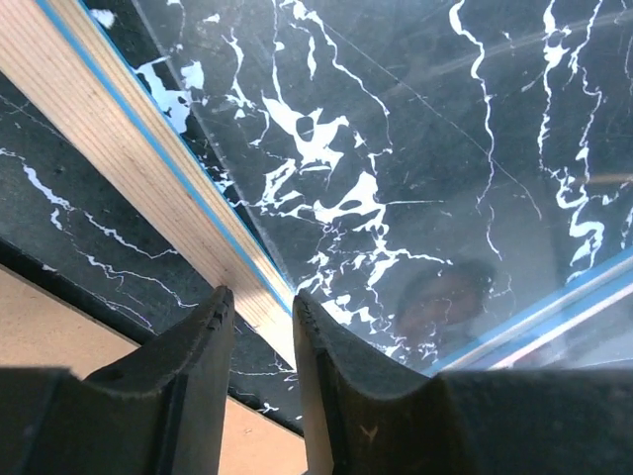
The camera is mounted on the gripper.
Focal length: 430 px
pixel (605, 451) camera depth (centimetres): 3.2
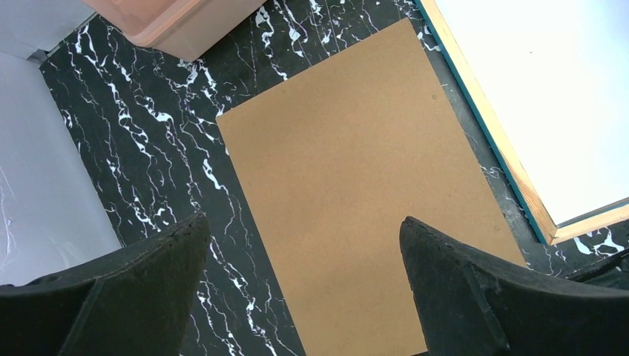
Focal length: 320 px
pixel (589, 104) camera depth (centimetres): 36.2
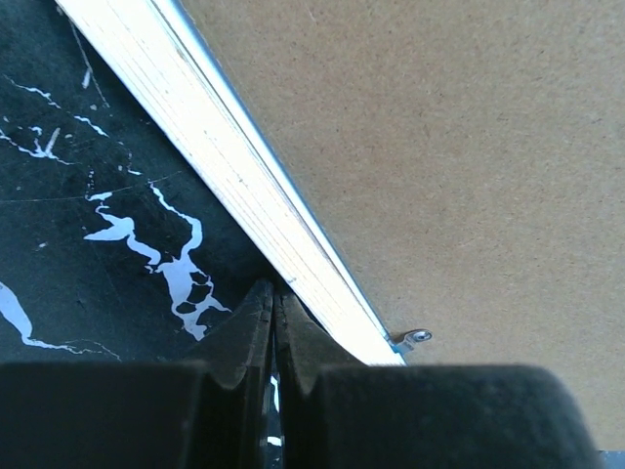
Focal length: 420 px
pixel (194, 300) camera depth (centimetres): 13.8
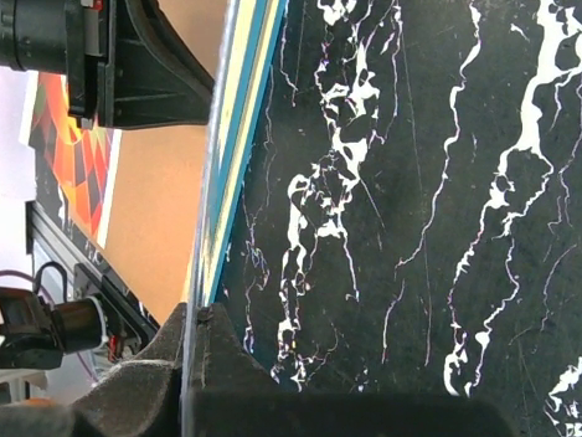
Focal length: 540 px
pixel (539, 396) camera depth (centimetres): 25.7
